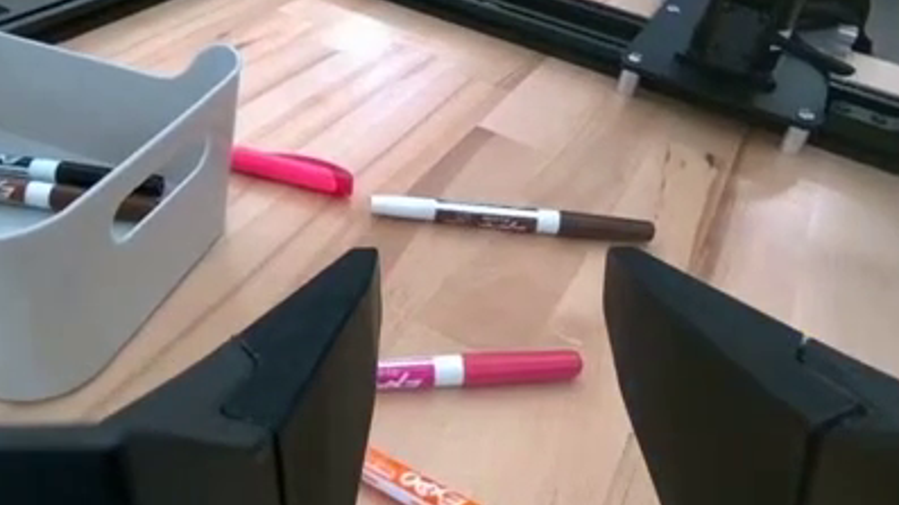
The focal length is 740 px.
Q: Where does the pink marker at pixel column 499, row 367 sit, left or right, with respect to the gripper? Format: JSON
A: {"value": "right"}
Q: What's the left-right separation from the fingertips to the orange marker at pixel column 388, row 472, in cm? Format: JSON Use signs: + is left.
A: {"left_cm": 2.4}
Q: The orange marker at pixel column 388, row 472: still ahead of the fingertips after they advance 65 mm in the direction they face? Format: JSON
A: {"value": true}
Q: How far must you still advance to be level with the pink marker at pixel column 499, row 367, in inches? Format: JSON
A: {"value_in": 5.3}
